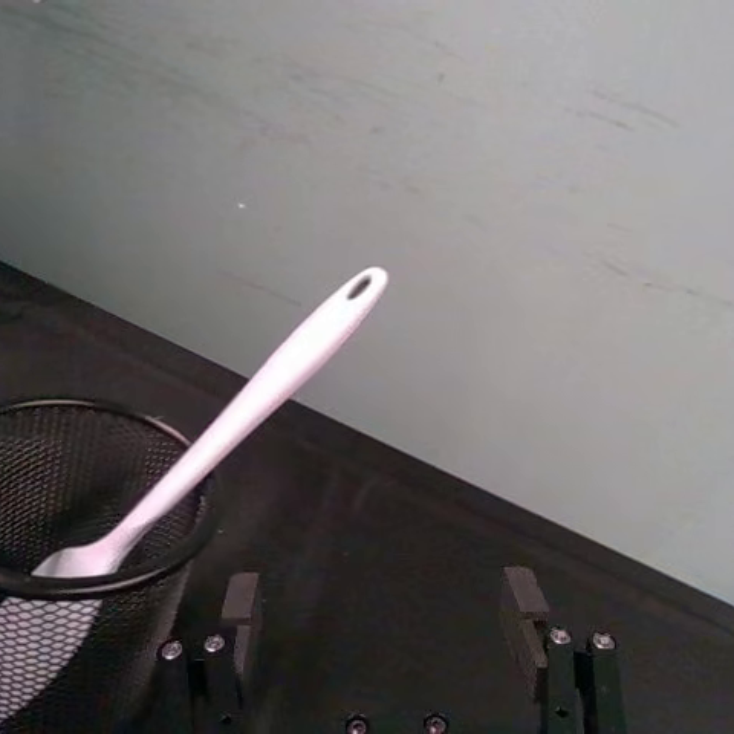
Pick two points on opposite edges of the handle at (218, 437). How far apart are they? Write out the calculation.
Actual span ≈ 13.6 cm
Edge pixels: (111, 545), (384, 271)
Apparent span = √((384 - 111)² + (545 - 271)²) = 387 px
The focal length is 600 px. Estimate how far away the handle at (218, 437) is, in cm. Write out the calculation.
Distance from the camera = focal length · actual span / apparent span = 600 · 13.6 / 387 = 21.1 cm
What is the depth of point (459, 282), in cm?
69.4
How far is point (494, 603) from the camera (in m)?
0.346
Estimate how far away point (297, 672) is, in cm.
27.8
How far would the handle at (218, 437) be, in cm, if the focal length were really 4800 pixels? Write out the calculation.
Distance from the camera = focal length · actual span / apparent span = 4800 · 13.6 / 387 = 168.7 cm
